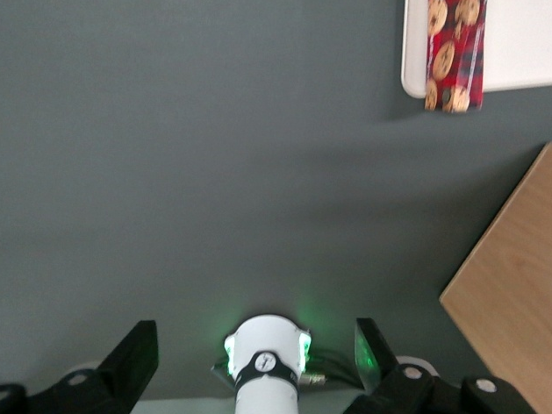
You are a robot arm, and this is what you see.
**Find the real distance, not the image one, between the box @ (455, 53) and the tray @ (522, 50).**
13.3 cm.

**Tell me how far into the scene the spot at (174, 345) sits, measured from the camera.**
75.0 cm.

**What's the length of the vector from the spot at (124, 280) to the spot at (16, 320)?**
26.5 cm.

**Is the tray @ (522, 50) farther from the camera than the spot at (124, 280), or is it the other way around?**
The spot at (124, 280).

